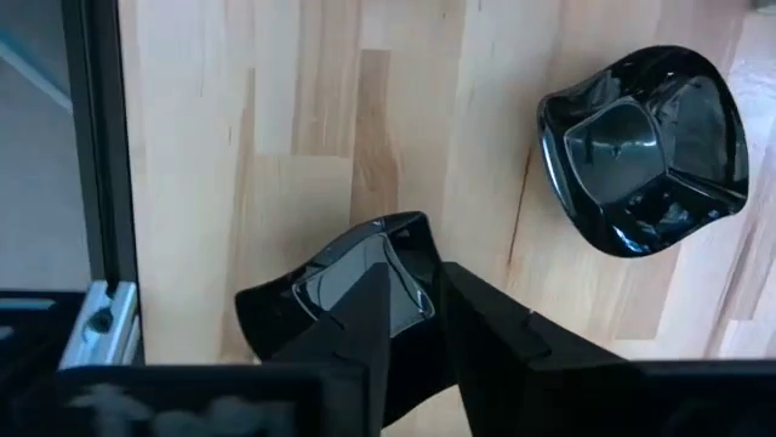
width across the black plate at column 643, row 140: 0.08 m.
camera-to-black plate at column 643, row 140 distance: 0.17 m.
